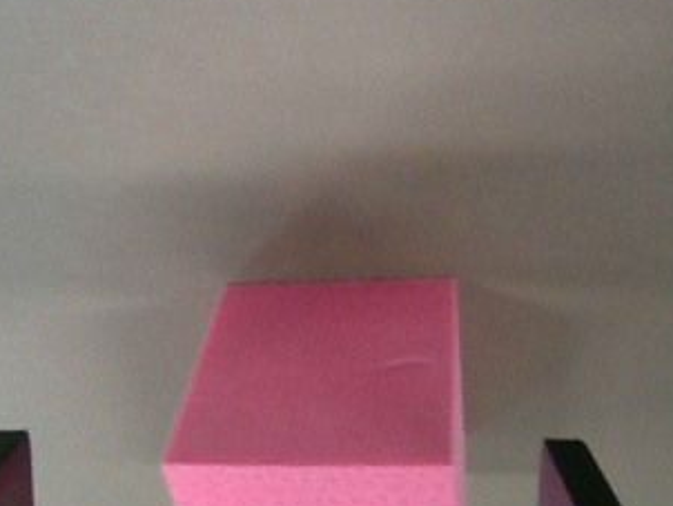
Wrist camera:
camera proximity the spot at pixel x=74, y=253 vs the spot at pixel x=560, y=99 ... the spot at pixel x=560, y=99
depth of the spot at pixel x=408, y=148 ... 19.6cm
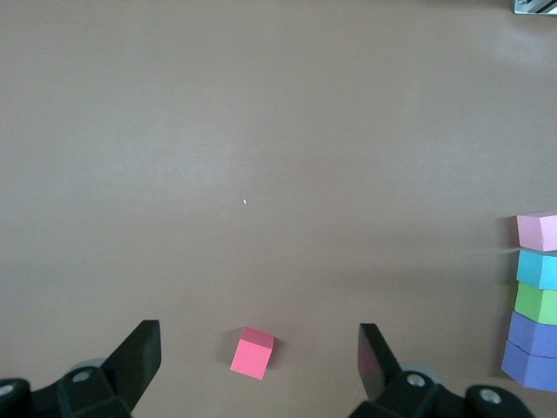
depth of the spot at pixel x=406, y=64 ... 62.0cm
